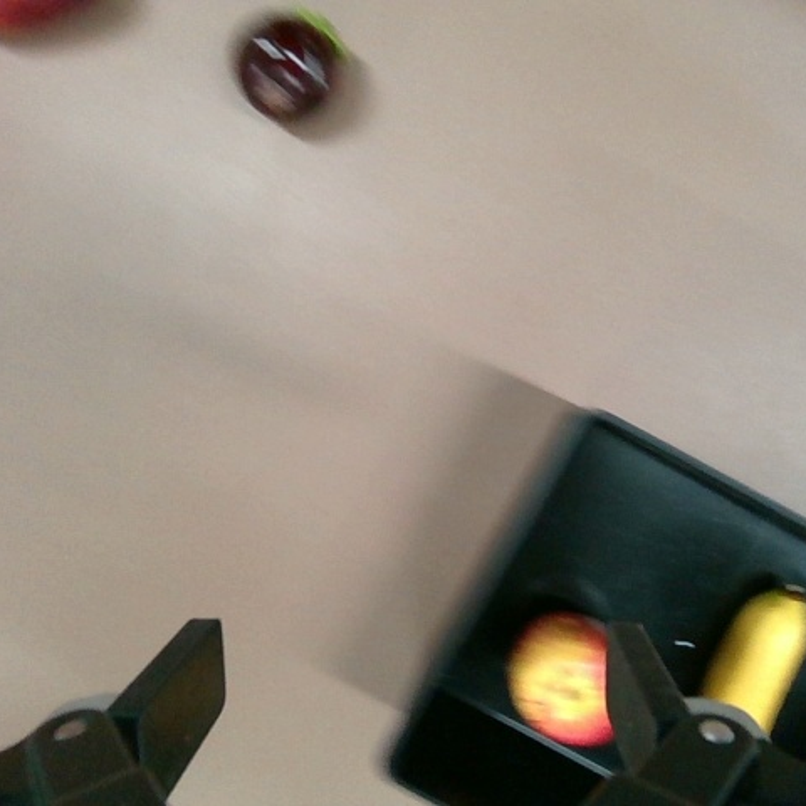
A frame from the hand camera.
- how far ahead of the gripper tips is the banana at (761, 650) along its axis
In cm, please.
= 23
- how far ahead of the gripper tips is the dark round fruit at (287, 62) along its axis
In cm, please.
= 23
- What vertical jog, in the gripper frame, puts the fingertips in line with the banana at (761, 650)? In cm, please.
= down: 11
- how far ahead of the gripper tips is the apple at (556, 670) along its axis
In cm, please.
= 21
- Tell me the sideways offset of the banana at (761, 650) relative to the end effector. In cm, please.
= right: 20
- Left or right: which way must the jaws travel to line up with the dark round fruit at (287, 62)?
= left
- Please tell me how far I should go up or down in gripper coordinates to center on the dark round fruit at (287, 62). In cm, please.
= up: 24
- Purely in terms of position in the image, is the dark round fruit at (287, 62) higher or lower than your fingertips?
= higher
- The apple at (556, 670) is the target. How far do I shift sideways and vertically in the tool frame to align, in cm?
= right: 7, down: 11
